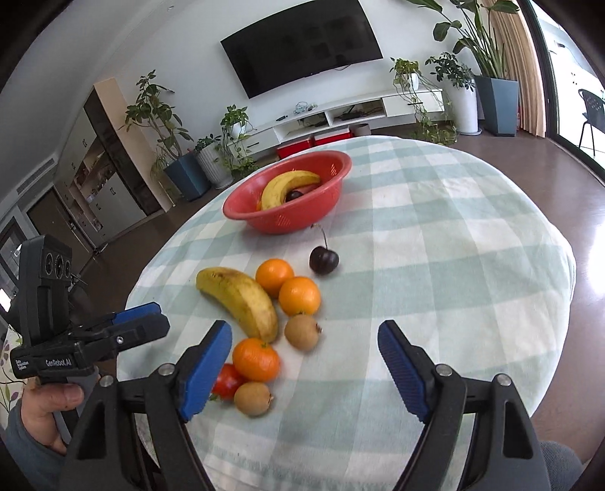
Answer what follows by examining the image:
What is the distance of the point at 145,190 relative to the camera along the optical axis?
8.409 ft

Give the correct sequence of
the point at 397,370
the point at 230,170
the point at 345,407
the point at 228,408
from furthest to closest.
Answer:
the point at 230,170
the point at 228,408
the point at 345,407
the point at 397,370

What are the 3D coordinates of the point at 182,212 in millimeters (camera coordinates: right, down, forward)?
(-1392, -567, 2368)

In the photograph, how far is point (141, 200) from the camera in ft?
8.824

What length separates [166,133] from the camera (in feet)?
6.761

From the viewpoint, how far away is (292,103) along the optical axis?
186.4 cm

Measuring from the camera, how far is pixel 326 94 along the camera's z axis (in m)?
1.763

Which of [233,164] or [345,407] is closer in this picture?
[345,407]

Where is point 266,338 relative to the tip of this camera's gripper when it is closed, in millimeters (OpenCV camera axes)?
(-31, 27, 53)

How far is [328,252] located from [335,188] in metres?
0.097

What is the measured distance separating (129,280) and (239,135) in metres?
1.746

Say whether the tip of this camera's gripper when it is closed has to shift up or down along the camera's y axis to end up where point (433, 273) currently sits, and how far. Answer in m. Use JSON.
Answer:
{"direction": "up", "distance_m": 0.027}

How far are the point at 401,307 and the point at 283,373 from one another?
0.353ft

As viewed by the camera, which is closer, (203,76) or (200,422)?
(200,422)

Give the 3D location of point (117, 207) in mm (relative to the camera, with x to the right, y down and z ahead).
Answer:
(-3069, -893, 2825)

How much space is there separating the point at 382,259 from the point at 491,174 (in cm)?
24.3

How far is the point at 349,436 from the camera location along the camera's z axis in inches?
4.47

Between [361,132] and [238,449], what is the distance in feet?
7.185

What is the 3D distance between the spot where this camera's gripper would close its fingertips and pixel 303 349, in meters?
0.048

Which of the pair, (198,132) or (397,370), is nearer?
(397,370)

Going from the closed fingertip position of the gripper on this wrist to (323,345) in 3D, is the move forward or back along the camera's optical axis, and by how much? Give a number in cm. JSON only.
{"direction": "forward", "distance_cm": 4.6}

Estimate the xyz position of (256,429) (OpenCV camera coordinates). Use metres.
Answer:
(-0.035, 0.123, 0.135)

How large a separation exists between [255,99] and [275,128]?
461 mm

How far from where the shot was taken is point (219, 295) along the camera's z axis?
0.689 ft

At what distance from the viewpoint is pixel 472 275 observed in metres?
0.160

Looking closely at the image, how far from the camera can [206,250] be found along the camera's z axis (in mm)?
367

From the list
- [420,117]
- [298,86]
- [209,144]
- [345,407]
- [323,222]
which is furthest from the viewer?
[209,144]
